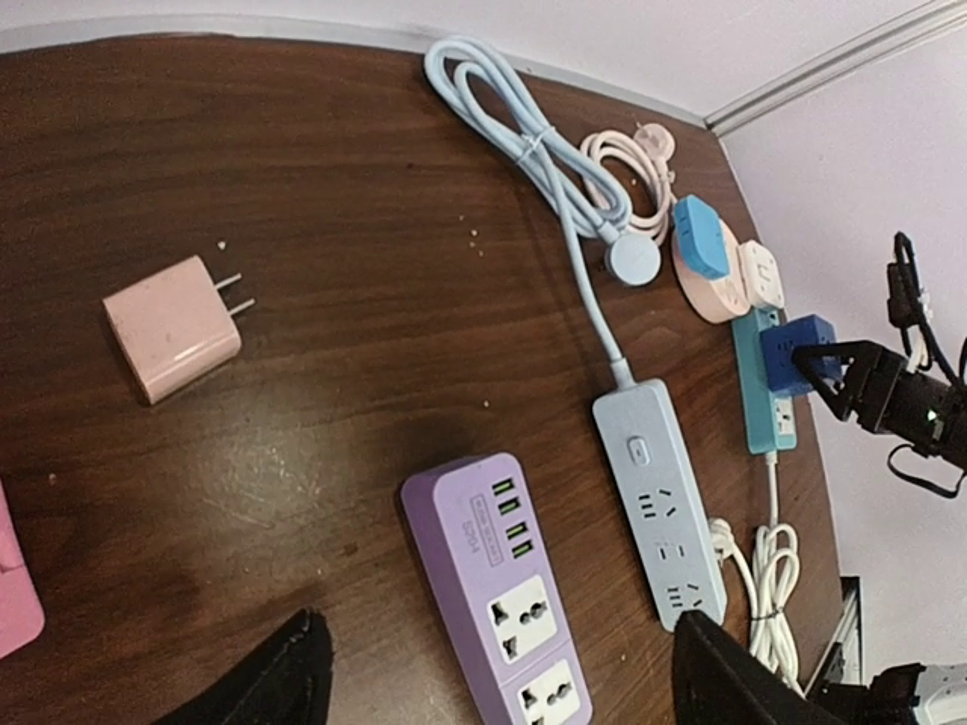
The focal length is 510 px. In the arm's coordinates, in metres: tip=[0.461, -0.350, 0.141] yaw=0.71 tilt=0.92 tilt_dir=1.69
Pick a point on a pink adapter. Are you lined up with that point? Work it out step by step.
Pink adapter: pixel (173, 323)
Spot straight below the gripper: (315, 575)
Error right in the picture ≈ -0.072 m
Error up in the picture ≈ 0.088 m
Picture right, in the arm's axes = (cos(yaw), sin(yaw)) = (cos(0.71), sin(0.71)) = (0.758, 0.652)
Picture up, in the arm's axes = (-sin(yaw), cos(yaw)) = (-0.652, 0.758)
Move = error right · picture right + error up · picture up = -0.072 · (0.758, 0.652) + 0.088 · (-0.652, 0.758) = (-0.112, 0.020) m
New position = tip + move = (0.461, -0.350) + (-0.112, 0.020) = (0.349, -0.330) m
Distance to move = √((-0.112)² + 0.020²) = 0.114 m
Lined up (within 0.02 m)? 0.114 ≥ 0.02, so no
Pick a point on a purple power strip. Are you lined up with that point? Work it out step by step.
Purple power strip: pixel (469, 506)
Spot straight below the gripper: (315, 575)
Error right in the picture ≈ 0.059 m
Error up in the picture ≈ 0.034 m
Picture right, in the arm's axes = (cos(yaw), sin(yaw)) = (cos(0.71), sin(0.71)) = (0.758, 0.652)
Picture up, in the arm's axes = (-sin(yaw), cos(yaw)) = (-0.652, 0.758)
Move = error right · picture right + error up · picture up = 0.059 · (0.758, 0.652) + 0.034 · (-0.652, 0.758) = (0.023, 0.064) m
New position = tip + move = (0.461, -0.350) + (0.023, 0.064) = (0.484, -0.286) m
Distance to move = √(0.023² + 0.064²) = 0.068 m
Lined up (within 0.02 m)? 0.068 ≥ 0.02, so no
